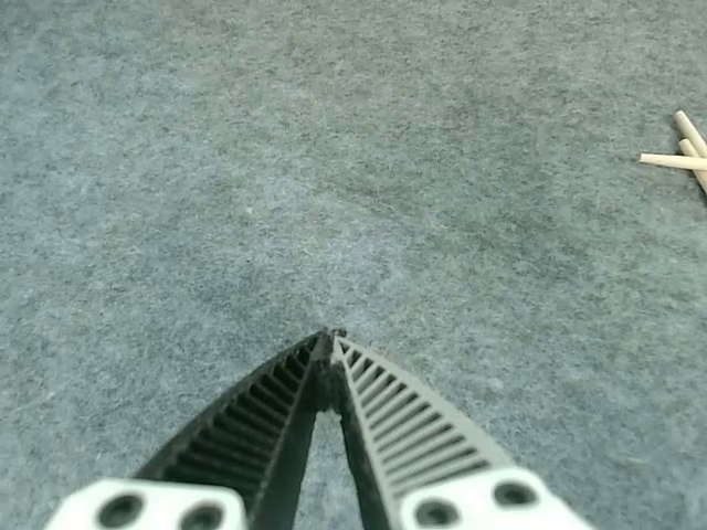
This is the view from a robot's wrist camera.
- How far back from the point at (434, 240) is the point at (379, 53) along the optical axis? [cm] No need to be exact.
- about 7 centimetres
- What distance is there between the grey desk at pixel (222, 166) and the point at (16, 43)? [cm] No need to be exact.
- about 20 centimetres
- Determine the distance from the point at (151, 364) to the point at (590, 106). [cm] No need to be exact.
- about 25 centimetres
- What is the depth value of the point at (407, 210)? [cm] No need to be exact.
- about 24 centimetres
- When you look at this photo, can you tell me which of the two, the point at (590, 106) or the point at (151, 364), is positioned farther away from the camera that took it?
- the point at (590, 106)
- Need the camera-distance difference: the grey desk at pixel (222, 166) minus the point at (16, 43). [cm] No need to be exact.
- about -7 centimetres
